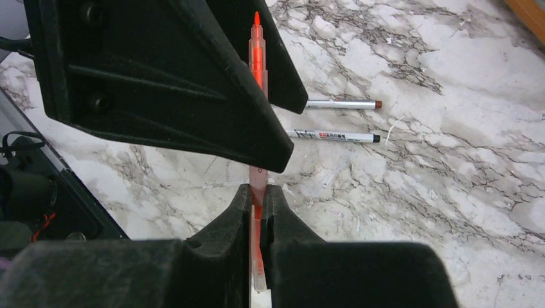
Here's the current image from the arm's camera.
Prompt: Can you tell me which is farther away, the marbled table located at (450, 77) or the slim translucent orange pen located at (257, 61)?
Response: the marbled table

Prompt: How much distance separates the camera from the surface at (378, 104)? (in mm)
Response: ~320 millimetres

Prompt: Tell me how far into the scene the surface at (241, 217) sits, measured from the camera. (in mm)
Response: ~97 millimetres

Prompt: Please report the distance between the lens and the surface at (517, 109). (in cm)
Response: ~30.1 centimetres

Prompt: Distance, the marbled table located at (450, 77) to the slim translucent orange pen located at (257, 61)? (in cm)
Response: ~29.0 centimetres

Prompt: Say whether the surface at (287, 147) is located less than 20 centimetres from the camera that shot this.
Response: yes

